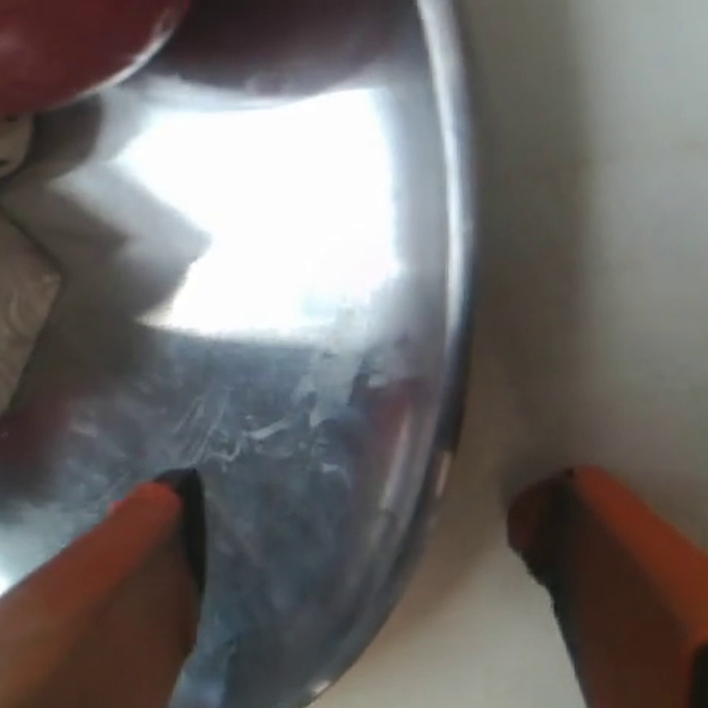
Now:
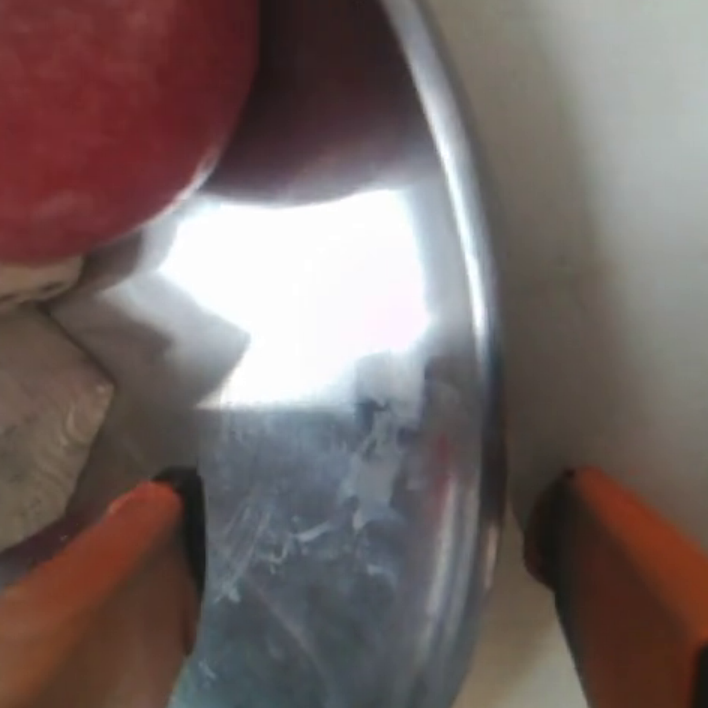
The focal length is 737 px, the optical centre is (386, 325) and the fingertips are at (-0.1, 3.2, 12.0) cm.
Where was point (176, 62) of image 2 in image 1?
out of view
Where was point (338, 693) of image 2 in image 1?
[286, 587]
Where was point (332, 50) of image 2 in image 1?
out of view
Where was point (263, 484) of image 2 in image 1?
[217, 381]
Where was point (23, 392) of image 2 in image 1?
out of view
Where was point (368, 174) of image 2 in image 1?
[344, 67]
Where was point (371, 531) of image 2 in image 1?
[327, 429]
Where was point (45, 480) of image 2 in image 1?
out of view
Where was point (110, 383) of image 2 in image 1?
[57, 273]
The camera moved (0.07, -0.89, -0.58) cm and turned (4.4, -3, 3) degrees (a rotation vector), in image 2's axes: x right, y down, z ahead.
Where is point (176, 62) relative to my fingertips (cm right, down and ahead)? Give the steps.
Same point in image 1: out of view, so can't triangulate
Depth ~ 10.2 cm
Right of the camera = (x - centre x) * depth / focal length = (176 - 386) * 10.2 / 737 = -2.9 cm
Down from the camera = (y - centre y) * depth / focal length = (62 - 325) * 10.2 / 737 = -3.6 cm
From the fingertips = (right, down, depth) - fingertips = (-2.9, -3.6, 10.2) - (-0.1, 3.2, 12.0) = (-2.8, -6.8, -1.8) cm
Between the fingers? no
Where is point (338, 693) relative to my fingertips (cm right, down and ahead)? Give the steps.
Same point in image 1: (286, 587)
Lens distortion: small, but the shift is too small to rely on once the turn is undone
Depth ~ 15.8 cm
Right of the camera = (x - centre x) * depth / focal length = (338 - 386) * 15.8 / 737 = -1.0 cm
Down from the camera = (y - centre y) * depth / focal length = (693 - 325) * 15.8 / 737 = 7.9 cm
From the fingertips = (right, down, depth) - fingertips = (-1.0, 7.9, 15.8) - (-0.1, 3.2, 12.0) = (-0.9, 4.7, 3.8) cm
Between the fingers? no
